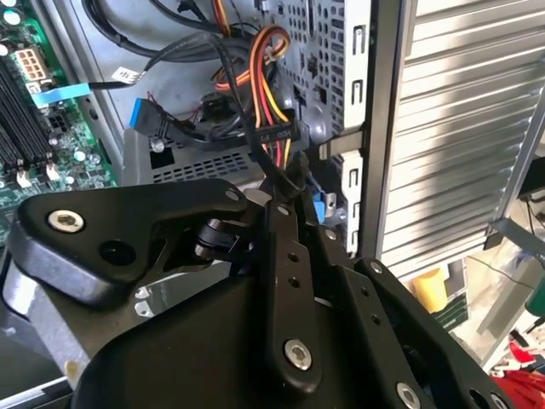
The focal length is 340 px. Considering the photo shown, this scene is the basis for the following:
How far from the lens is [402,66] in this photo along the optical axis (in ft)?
0.492

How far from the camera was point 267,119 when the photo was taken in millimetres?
167

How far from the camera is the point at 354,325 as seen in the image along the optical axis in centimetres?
8.0

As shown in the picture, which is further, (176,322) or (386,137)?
(386,137)

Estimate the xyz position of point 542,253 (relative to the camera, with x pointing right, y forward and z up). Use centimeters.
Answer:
(43.4, 53.3, -7.9)

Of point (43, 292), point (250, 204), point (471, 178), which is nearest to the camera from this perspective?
point (43, 292)

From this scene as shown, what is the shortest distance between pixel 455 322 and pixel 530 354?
34.69 inches

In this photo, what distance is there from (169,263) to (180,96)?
228 mm

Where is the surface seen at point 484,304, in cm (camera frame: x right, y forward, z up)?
(106.8, 167.8, -50.7)

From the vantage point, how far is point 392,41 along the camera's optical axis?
14.4 centimetres

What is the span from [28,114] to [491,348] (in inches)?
74.27

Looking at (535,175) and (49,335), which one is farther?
(535,175)

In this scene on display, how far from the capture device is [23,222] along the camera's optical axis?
65 mm

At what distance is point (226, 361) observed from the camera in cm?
6.4

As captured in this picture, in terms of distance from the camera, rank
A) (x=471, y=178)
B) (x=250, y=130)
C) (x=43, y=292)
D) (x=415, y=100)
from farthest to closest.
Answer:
(x=471, y=178)
(x=415, y=100)
(x=250, y=130)
(x=43, y=292)

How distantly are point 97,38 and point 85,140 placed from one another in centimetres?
7.8

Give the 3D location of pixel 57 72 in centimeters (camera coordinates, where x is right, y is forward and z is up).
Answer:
(-15.5, 24.0, 9.5)

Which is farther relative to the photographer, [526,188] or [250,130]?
[526,188]

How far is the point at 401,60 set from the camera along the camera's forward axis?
14.8 centimetres

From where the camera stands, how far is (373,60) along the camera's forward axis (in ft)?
0.488

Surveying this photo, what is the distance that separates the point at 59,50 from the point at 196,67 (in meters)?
0.099

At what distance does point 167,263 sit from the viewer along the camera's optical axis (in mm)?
98
